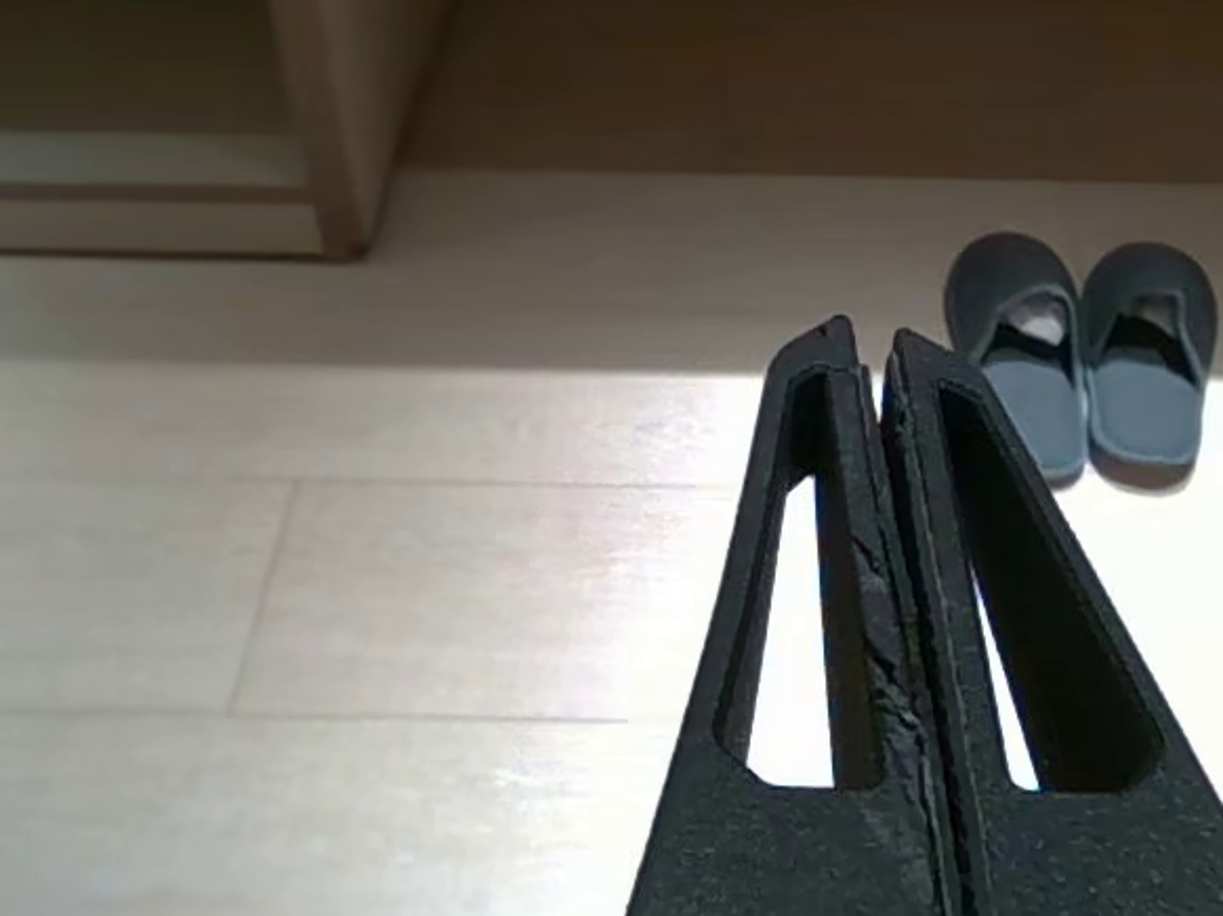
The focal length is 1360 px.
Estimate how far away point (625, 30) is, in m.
1.428
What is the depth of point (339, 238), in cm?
113.3
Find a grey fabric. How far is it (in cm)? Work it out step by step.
Location: (1150, 316)
Endpoints: (1085, 355), (1211, 355)
Size in pixels = 1211 - 1085 = 126 px
Real size ≈ 9.9 cm
Depth = focal length · real size / size in pixels = 1360 · 9.9 / 126 = 106.9 cm
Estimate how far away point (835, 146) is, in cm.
129.4
